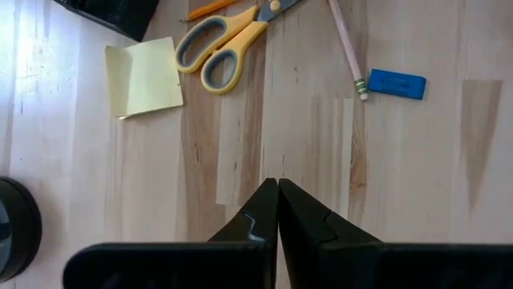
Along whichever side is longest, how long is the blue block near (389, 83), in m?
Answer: about 0.049 metres
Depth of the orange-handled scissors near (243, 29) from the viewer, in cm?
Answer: about 26.4 centimetres
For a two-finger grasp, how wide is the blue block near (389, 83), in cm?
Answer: about 2.0 centimetres
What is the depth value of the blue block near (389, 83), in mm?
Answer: about 238 millimetres
